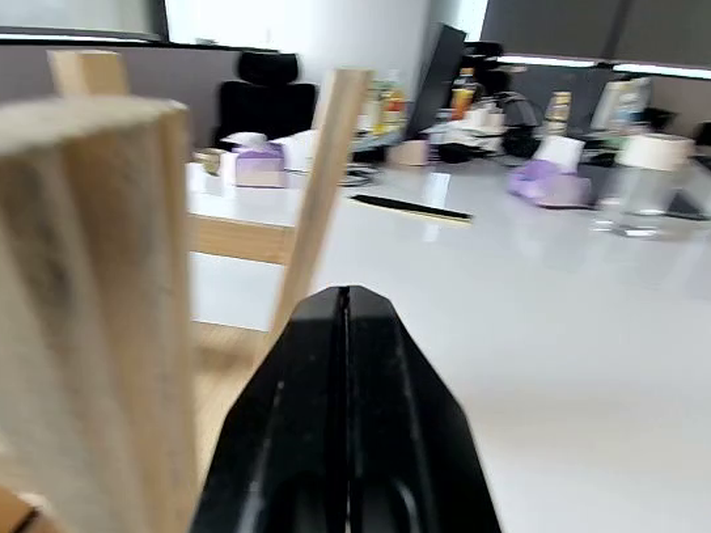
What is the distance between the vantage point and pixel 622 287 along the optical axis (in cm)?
49.0

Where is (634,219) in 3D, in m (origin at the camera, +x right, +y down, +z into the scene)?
(0.441, -0.074, 0.628)

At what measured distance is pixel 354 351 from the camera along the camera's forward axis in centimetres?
7.0

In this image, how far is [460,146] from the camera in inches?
41.13

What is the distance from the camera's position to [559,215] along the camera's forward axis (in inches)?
28.08

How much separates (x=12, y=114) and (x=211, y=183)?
2.429 feet

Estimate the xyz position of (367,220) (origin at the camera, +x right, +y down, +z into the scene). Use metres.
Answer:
(0.019, -0.074, 0.646)

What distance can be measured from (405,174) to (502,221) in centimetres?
29.5

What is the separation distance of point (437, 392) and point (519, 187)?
79.2 centimetres

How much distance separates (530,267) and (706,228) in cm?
43.2

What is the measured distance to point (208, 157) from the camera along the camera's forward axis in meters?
0.794

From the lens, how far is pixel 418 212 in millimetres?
688

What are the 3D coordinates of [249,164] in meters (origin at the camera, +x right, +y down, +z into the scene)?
(-0.198, -0.191, 0.749)

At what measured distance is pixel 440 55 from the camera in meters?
0.855

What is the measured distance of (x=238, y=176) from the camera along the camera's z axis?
758 mm

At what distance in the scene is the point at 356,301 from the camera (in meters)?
0.084

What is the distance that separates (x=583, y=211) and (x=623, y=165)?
137 millimetres
